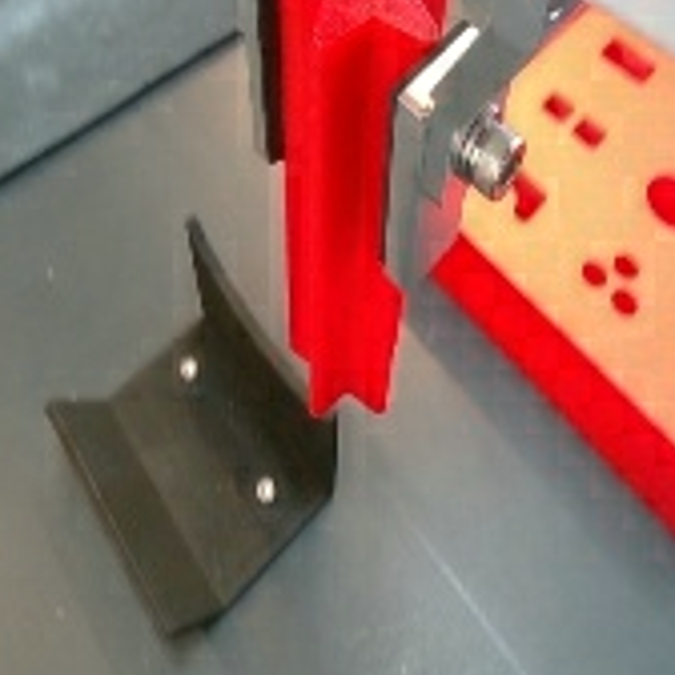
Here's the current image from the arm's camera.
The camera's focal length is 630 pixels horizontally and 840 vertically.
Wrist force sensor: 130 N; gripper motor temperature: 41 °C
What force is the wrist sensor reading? The wrist force sensor reads 130 N.
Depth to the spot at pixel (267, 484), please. about 34.5 cm
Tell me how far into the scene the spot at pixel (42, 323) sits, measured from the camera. about 39.6 cm
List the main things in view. There is a red notched piece, a dark angled holder with two screws, a metal bolt and an orange panel with holes, all above or on a grey surface.
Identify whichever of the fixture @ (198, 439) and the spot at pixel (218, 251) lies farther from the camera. the spot at pixel (218, 251)
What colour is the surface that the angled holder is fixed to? Grey
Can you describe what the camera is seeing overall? A red piece with a notched tip points down over a grey surface, with metal parts and a bolt beside it. On the surface is a dark, angled holder fastened with two shiny screws. To the right is an orange panel with holes of various shapes and a red edge.
